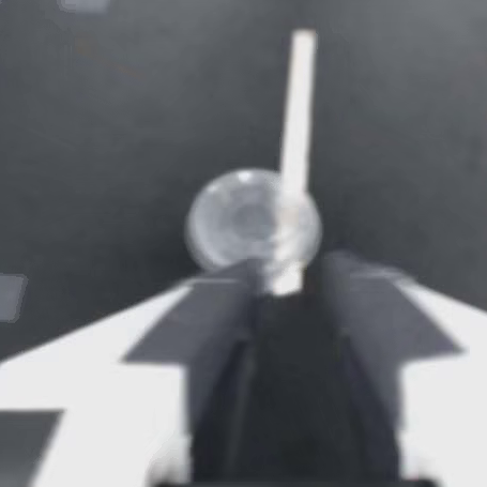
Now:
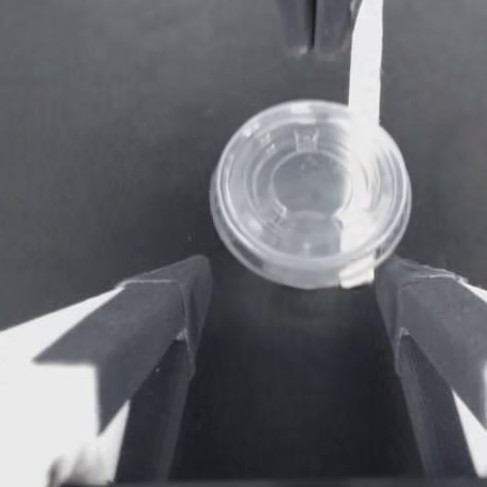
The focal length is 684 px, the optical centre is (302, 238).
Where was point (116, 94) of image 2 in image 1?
[119, 164]
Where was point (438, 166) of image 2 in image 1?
[343, 215]
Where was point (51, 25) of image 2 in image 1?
[74, 116]
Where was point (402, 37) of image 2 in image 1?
[321, 128]
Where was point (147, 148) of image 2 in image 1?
[141, 201]
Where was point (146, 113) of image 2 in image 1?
[140, 178]
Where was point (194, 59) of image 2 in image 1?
[175, 141]
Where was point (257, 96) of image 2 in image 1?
[219, 167]
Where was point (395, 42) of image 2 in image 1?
[316, 131]
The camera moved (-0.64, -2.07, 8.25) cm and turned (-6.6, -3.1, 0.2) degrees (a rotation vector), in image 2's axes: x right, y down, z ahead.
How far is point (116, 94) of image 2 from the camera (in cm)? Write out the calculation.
In image 1: (119, 164)
Lens distortion: small
Corrected for the turn = (119, 164) rotated by (6.6, 3.1, -0.2) degrees = (155, 85)
Shift in x = 155 − 116 = 39 px
Pixels from centre = 155 − 302 = -147 px
Depth = (focal length × move right − pixels from centre × move ahead) ÷ shift = (684 × (-0.64) − (-147) × 8.25) ÷ 39 = (-437.76 − (-1212.75)) ÷ 39 = 774.99 ÷ 39 = 19.9 cm
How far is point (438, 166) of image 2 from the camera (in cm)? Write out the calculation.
In image 1: (343, 215)
Lens distortion: small
Corrected for the turn = (343, 215) rotated by (6.6, 3.1, -0.2) degrees = (381, 135)
Shift in x = 381 − 438 = -57 px
Pixels from centre = 381 − 302 = 79 px
Depth = (focal length × move right − pixels from centre × move ahead) ÷ shift = (684 × (-0.64) − 79 × 8.25) ÷ (-57) = (-437.76 − 651.75) ÷ (-57) = -1089.51 ÷ (-57) = 19.1 cm
